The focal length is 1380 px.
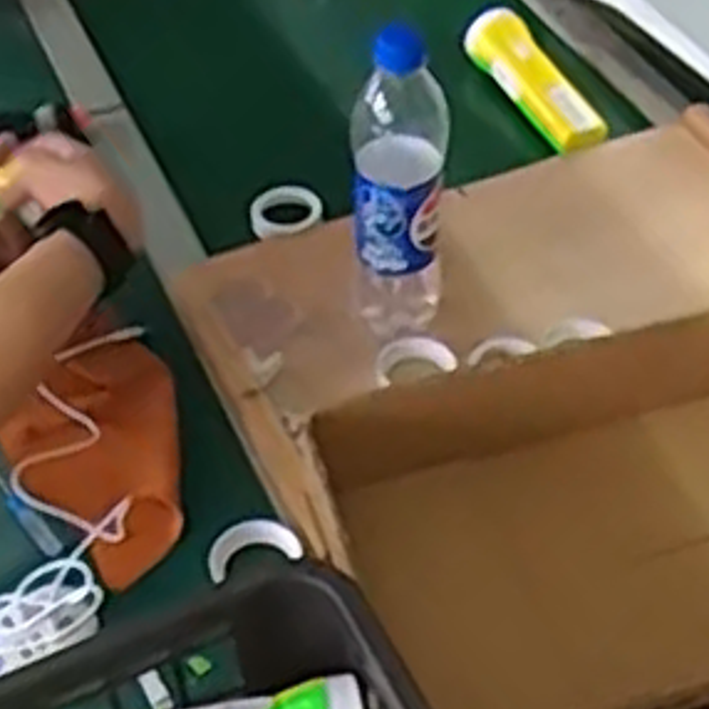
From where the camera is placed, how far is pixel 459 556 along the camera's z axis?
2.702ft

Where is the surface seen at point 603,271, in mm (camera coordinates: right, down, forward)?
(192, -64, 1056)

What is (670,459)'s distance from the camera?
2.737 feet

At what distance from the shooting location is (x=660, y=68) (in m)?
1.256

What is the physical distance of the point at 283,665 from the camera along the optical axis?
69.7 centimetres

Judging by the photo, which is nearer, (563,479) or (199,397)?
(563,479)

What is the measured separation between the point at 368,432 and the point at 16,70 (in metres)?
0.618

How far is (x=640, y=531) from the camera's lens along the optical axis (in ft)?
2.692

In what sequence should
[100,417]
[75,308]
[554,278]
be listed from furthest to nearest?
1. [554,278]
2. [100,417]
3. [75,308]

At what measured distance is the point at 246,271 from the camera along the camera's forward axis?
1031mm

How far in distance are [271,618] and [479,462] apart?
195 mm

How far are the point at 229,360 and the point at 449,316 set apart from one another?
193mm

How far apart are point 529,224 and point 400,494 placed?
351mm

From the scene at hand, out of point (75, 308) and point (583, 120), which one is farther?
point (583, 120)

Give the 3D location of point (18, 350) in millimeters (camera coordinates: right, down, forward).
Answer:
(-191, -2, 796)

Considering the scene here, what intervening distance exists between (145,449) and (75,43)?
1.440 ft

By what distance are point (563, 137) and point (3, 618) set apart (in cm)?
60.2

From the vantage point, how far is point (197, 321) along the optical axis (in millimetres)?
975

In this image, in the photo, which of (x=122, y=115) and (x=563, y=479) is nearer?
(x=563, y=479)

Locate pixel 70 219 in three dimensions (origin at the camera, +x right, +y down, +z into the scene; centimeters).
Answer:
(-16.9, -8.1, 83.3)

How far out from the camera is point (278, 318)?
3.307 ft

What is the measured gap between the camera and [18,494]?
2.907ft

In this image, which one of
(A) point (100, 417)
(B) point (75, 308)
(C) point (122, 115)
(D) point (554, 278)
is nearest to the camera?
(B) point (75, 308)
